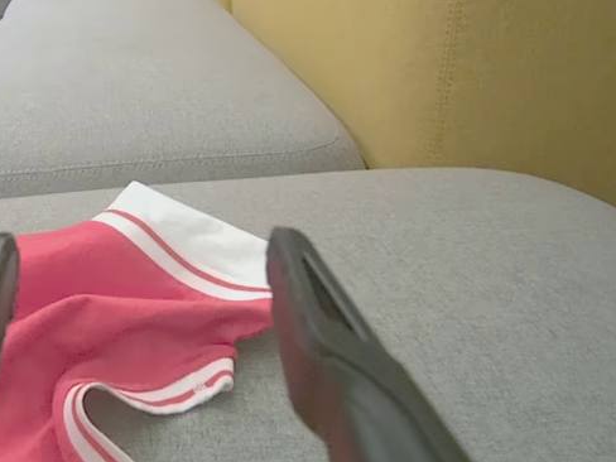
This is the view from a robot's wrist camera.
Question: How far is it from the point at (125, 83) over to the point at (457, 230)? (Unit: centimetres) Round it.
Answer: About 48 cm.

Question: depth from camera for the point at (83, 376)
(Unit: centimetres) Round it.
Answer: 25 cm.

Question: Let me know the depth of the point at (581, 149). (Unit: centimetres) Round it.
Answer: About 69 cm from the camera.

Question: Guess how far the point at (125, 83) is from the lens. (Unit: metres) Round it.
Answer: 0.74 m, roughly.

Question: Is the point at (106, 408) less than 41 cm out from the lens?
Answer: yep

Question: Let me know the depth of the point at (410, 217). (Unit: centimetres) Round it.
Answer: 44 cm or so.

